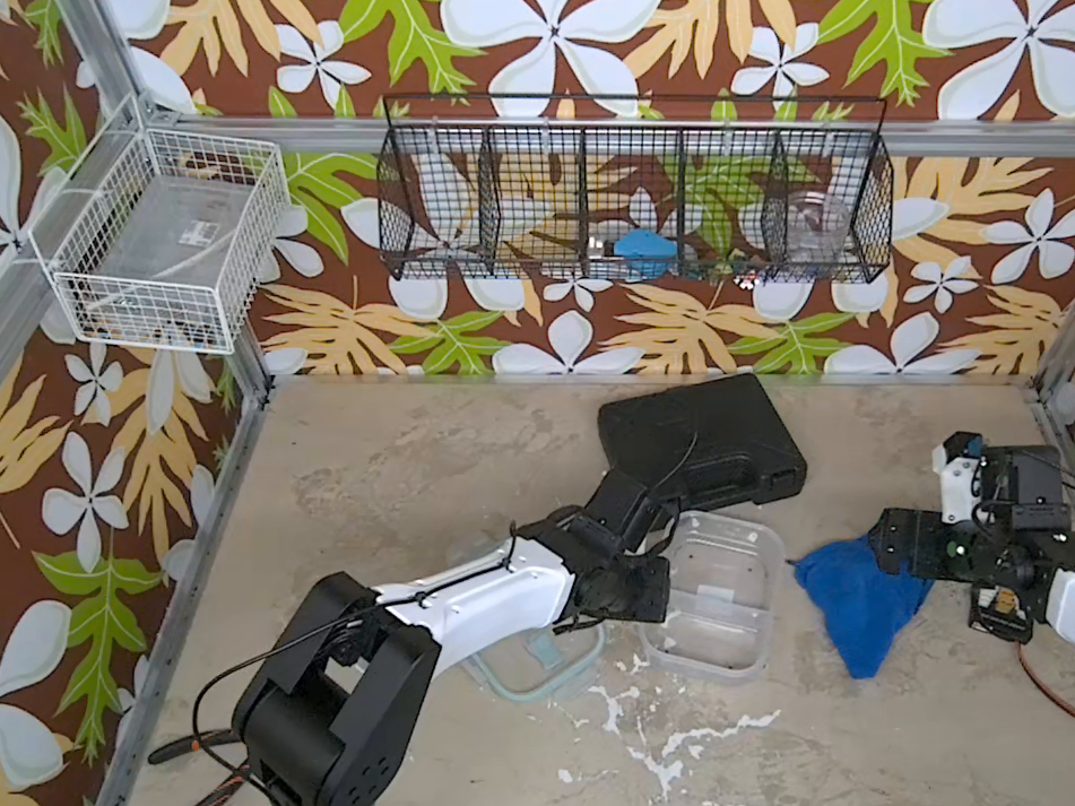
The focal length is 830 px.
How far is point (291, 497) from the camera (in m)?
1.099
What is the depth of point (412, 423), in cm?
118.5
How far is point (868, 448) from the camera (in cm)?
114.7
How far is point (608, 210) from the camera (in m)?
1.007
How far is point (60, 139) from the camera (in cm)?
82.2
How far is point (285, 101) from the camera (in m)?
0.932
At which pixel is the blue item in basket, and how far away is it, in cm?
(650, 254), 95.8 cm
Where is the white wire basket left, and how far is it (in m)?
(165, 239), 0.866 m
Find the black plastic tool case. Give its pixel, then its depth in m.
(726, 441), 1.090 m
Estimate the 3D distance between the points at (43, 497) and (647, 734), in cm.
64.9
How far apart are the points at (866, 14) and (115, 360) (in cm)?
89.1
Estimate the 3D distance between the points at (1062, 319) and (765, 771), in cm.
78.1
